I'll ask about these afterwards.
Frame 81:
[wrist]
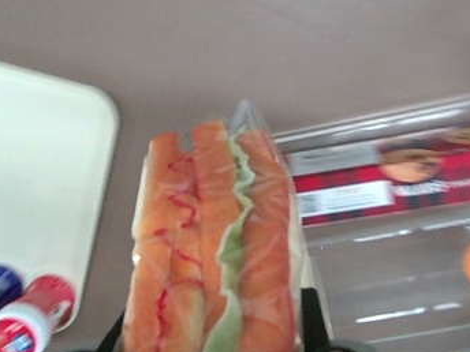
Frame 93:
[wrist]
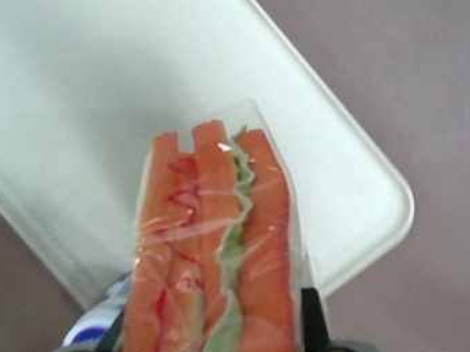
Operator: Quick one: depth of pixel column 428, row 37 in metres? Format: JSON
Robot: {"answer_m": 0.384}
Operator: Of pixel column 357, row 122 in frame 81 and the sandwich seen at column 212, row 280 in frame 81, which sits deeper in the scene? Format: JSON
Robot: {"answer": "pixel column 357, row 122 in frame 81"}
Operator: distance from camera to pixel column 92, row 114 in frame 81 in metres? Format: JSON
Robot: {"answer_m": 0.521}
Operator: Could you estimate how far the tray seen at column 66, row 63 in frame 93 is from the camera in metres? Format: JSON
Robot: {"answer_m": 0.417}
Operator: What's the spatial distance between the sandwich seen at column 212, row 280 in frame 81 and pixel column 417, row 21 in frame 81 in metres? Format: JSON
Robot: {"answer_m": 0.416}
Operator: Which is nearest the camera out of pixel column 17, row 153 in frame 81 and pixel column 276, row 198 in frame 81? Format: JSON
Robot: {"answer": "pixel column 276, row 198 in frame 81"}
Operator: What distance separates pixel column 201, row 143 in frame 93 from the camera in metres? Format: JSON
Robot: {"answer_m": 0.182}
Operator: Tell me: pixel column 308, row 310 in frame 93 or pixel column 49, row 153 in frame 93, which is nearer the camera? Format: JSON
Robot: {"answer": "pixel column 308, row 310 in frame 93"}
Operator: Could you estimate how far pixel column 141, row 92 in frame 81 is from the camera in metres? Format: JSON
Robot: {"answer_m": 0.514}
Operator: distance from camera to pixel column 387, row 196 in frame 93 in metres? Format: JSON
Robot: {"answer_m": 0.409}
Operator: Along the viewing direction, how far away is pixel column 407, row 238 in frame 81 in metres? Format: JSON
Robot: {"answer_m": 0.520}
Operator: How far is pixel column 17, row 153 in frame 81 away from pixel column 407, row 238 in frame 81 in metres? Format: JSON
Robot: {"answer_m": 0.399}
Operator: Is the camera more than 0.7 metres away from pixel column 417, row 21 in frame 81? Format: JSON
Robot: {"answer": false}
